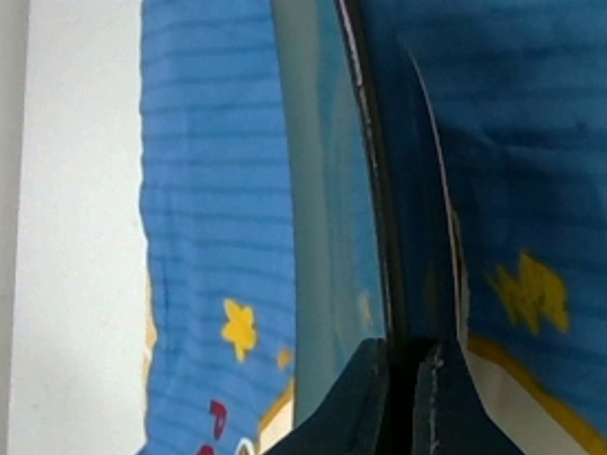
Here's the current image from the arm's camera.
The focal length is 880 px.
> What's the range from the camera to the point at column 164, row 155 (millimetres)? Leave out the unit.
416
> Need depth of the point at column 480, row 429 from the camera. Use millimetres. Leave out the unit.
97
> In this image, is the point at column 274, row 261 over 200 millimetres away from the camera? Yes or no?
yes
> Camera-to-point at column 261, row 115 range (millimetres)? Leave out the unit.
352
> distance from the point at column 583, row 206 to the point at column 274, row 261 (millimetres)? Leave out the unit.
168
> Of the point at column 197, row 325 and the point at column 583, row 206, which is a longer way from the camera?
point at column 197, row 325
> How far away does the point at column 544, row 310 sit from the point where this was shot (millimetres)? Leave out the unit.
223
